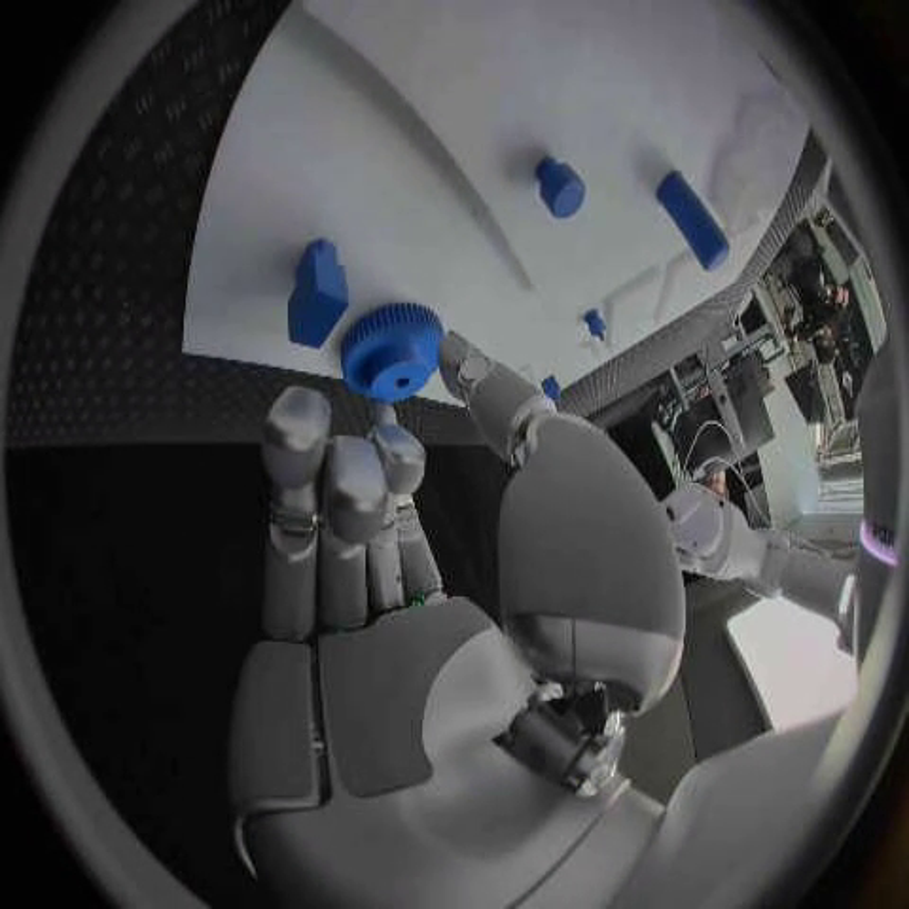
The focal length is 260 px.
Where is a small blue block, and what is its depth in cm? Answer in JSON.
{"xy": [317, 292], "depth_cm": 6.2}
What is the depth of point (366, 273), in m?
0.093
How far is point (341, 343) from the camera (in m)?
0.122
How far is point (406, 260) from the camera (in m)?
0.094
